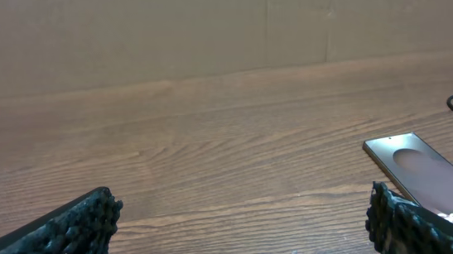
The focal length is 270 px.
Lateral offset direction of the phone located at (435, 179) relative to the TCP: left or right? right
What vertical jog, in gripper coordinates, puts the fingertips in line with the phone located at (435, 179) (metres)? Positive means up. -0.140
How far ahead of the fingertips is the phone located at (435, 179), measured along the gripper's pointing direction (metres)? 0.168
